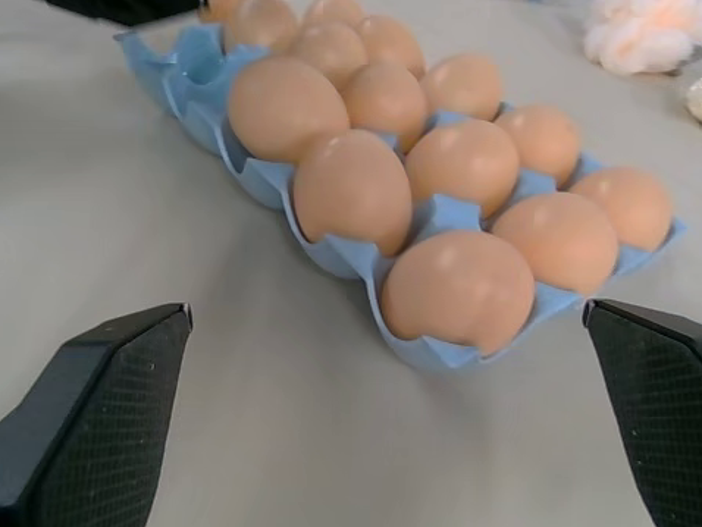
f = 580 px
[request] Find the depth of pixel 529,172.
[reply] 23.8 cm, roughly.
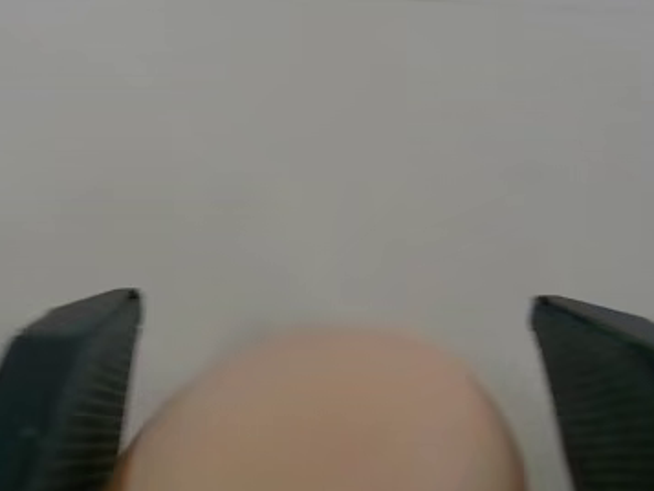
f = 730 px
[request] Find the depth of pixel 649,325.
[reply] 8.4 cm, roughly.
